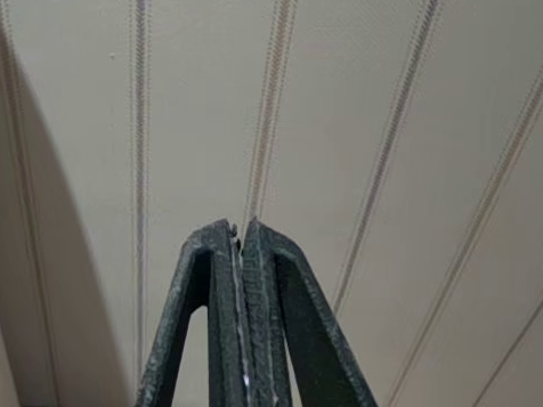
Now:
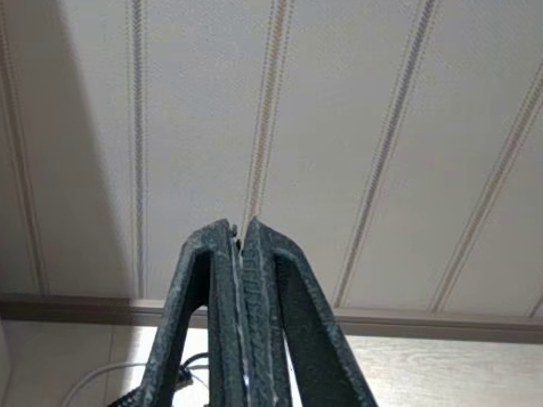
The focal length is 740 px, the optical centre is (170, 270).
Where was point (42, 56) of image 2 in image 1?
[64, 252]
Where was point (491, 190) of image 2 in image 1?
[417, 346]
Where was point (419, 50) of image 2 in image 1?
[352, 259]
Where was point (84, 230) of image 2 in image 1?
[95, 362]
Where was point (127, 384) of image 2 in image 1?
out of view
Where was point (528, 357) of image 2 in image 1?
out of view
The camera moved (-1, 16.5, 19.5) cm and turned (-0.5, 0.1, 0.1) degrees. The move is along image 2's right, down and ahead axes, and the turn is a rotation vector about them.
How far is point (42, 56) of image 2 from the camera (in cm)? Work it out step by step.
In image 1: (64, 252)
Lens distortion: small
With the camera's turn undone = (64, 252) rotated by (0.5, -0.1, -0.1) degrees = (63, 246)
Disparity in y = 246 - 56 = 190 px
Pixels from centre = 246 - 270 = -24 px
Depth = (focal length × move down - pixels from centre × move ahead) / disparity = (740 × 16.5 - (-24) × 19.5) / 190 = (12210 - (-468)) / 190 = 12678 / 190 = 66.7 cm
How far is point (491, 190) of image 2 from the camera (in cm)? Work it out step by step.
In image 1: (417, 346)
Lens distortion: small
With the camera's turn undone = (417, 346) rotated by (0.5, -0.1, -0.1) degrees = (415, 339)
Disparity in y = 339 - 190 = 149 px
Pixels from centre = 339 - 270 = 69 px
Depth = (focal length × move down - pixels from centre × move ahead) / disparity = (740 × 16.5 - 69 × 19.5) / 149 = (12210 - 1345.5) / 149 = 10864.5 / 149 = 72.9 cm
